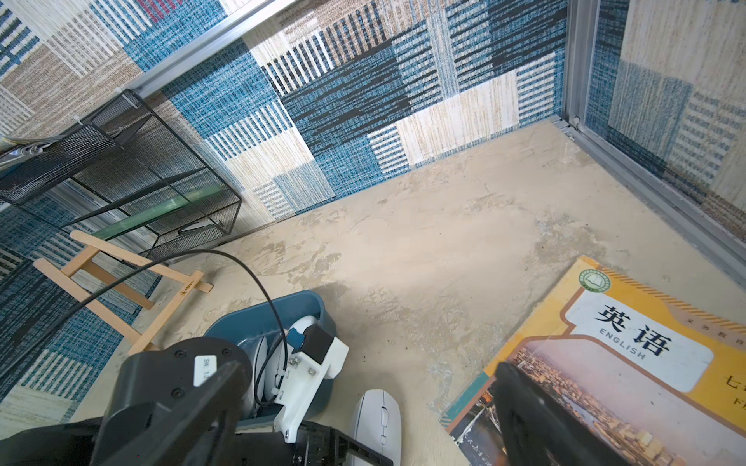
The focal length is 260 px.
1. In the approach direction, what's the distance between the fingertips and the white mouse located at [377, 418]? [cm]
10.8 centimeters
